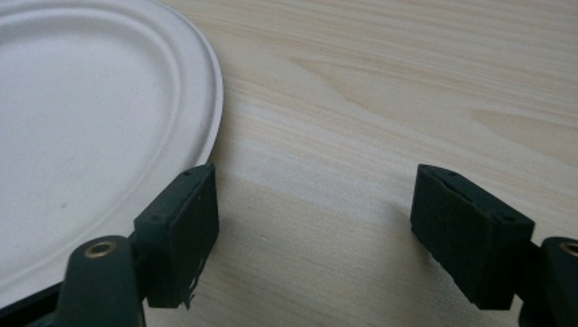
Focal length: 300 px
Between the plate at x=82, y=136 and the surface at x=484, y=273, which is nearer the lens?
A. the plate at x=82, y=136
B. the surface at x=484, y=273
B. the surface at x=484, y=273
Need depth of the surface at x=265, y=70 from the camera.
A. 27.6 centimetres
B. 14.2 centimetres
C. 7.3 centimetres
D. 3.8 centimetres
B. 14.2 centimetres
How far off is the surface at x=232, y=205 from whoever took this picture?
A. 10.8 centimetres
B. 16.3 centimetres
A. 10.8 centimetres
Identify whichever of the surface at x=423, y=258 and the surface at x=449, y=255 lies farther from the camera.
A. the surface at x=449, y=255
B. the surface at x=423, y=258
B. the surface at x=423, y=258
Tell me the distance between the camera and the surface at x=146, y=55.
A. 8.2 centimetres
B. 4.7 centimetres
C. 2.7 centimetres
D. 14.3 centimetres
D. 14.3 centimetres
